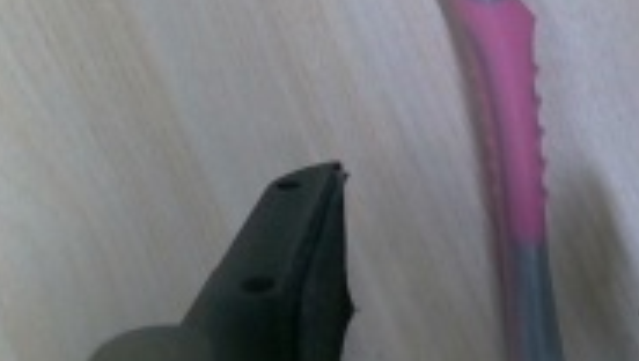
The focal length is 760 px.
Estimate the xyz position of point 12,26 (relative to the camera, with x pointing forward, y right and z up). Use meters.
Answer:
(0.131, -0.049, 0.025)

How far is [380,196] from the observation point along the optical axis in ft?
0.405

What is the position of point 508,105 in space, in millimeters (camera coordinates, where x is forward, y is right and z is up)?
(116, 30, 12)

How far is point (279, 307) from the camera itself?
0.233ft

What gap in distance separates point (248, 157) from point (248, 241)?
0.045 metres

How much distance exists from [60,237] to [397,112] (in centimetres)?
5.8

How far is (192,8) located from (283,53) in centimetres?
1.6

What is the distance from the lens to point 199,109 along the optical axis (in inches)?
5.00

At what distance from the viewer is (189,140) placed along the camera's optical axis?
127mm

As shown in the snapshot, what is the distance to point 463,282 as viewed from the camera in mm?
121

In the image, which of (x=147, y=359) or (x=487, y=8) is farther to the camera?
(x=487, y=8)

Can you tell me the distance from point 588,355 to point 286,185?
0.060 m

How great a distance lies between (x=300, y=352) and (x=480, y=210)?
5.7 cm

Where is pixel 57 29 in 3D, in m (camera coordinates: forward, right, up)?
(0.130, -0.042, 0.025)

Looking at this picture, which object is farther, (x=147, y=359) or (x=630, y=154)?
(x=630, y=154)

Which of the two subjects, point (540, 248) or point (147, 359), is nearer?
point (147, 359)

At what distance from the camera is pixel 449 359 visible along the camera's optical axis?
0.121 m

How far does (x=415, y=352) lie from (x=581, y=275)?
0.030 meters

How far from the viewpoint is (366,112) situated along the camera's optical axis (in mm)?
124

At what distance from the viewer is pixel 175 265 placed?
0.127 m

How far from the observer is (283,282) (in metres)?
0.073
